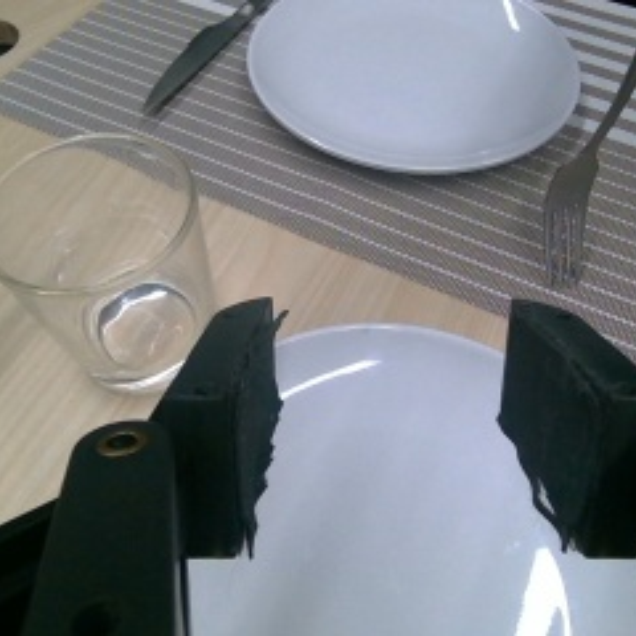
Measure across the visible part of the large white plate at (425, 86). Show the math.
Real size ≈ 19.1 cm
Opposite edges: (255, 86), (579, 86)
Apparent size = 579 - 255 = 324 px
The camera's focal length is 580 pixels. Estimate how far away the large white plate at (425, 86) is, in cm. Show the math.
Distance from the camera = focal length · real size / apparent size = 580 · 19.1 / 324 = 34.2 cm
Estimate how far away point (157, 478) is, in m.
0.063
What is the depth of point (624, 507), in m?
0.076
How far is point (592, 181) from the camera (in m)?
0.318
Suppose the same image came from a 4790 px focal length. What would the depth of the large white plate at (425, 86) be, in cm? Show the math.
Distance from the camera = focal length · real size / apparent size = 4790 · 19.1 / 324 = 282.4 cm
